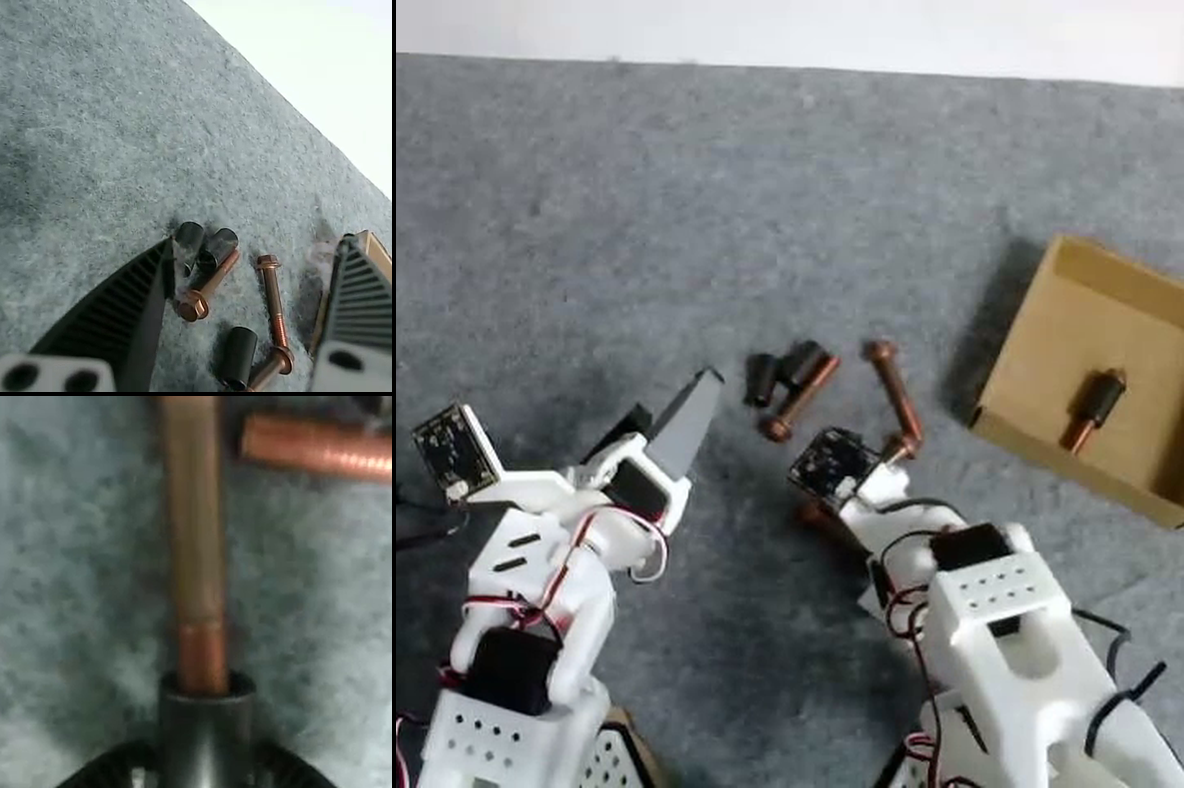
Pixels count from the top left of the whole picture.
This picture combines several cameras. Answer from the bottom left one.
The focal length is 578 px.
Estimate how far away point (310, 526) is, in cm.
11.4
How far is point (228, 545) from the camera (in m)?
0.12
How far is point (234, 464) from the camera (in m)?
0.11
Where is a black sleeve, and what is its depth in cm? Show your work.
Pixel: (206, 720)
Edges: (158, 770), (253, 770)
Size in pixels = 253 − 158 = 95 px
Actual size ≈ 1.8 cm
Depth = focal length × actual size / size in pixels = 578 × 1.8 / 95 = 11.0 cm
